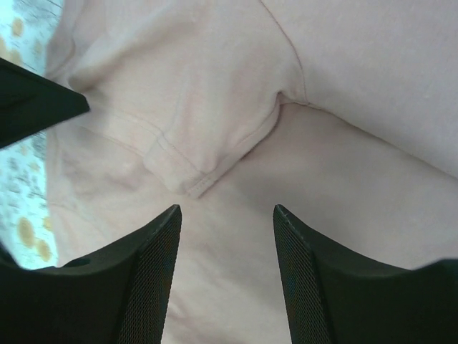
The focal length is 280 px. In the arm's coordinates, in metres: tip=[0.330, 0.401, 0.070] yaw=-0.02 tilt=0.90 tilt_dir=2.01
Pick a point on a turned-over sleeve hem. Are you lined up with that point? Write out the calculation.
Turned-over sleeve hem: pixel (189, 172)
Going straight down, the gripper lands at: (260, 198)
Gap right in the image ~ -0.055 m
Gap up in the image ~ 0.016 m
Image right, in the arm's axes = (cos(yaw), sin(yaw)) = (cos(-0.02), sin(-0.02)) = (1.000, -0.020)
Image up, in the arm's axes = (-sin(yaw), cos(yaw)) = (0.020, 1.000)
Move = gap right * image right + gap up * image up = -0.055 * (1.000, -0.020) + 0.016 * (0.020, 1.000) = (-0.055, 0.017) m
Goal = tip + move = (0.330, 0.401) + (-0.055, 0.017) = (0.275, 0.418) m
Distance to move = sqrt((-0.055)**2 + 0.017**2) = 0.058 m
Lined up (within 0.02 m)? 0.058 >= 0.02, so no
